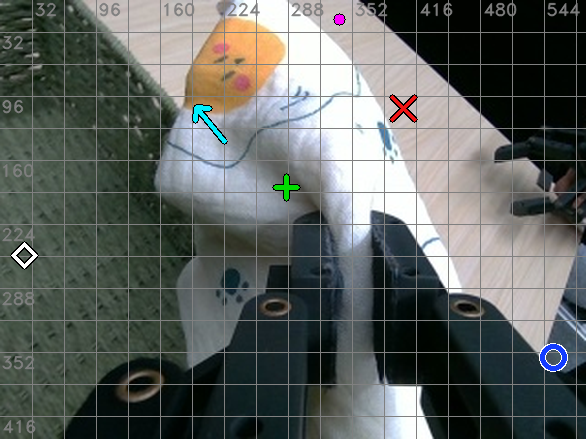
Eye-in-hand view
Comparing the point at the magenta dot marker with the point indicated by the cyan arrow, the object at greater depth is the point at the magenta dot marker.
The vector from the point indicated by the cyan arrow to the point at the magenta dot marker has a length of 52.6cm.
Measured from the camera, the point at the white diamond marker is 25.5cm away.
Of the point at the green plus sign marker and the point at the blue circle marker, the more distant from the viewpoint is the point at the blue circle marker.
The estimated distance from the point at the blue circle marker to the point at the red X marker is 118.7cm.
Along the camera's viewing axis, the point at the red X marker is 52.3cm out.
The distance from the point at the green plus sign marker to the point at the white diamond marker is 21.9cm.
